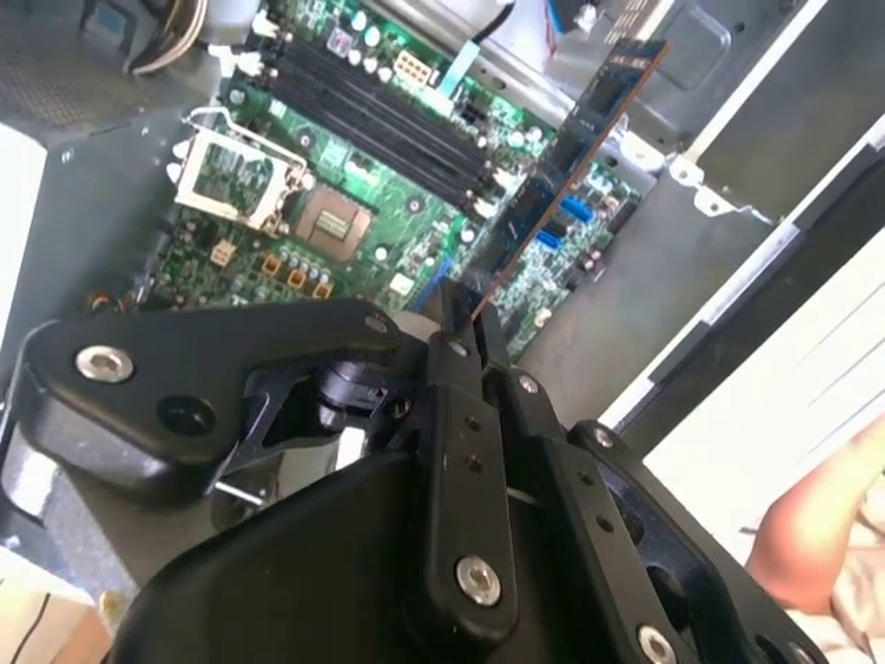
From the image, the width of the processor chip located at (333, 222) is estimated at 4.0 cm.
In this image, the depth of the processor chip located at (333, 222) is roughly 34.7 cm.
